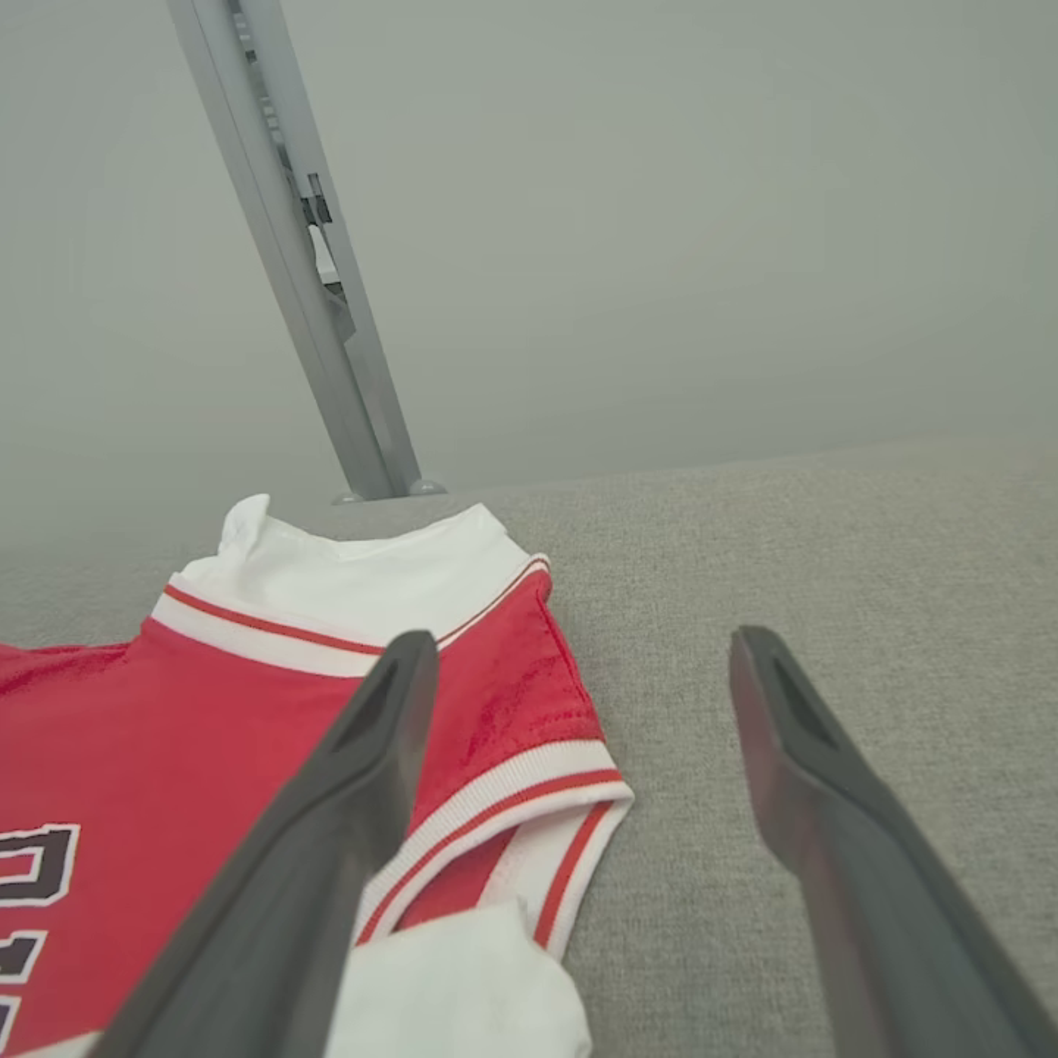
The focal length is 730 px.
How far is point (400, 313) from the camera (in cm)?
60.1
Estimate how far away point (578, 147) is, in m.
0.52
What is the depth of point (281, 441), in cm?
66.8
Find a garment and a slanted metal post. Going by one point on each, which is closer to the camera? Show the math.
Garment: at (0, 735), depth ≈ 23.2 cm
Slanted metal post: at (297, 252), depth ≈ 57.5 cm
Comparison: 23.2 < 57.5
Answer: garment
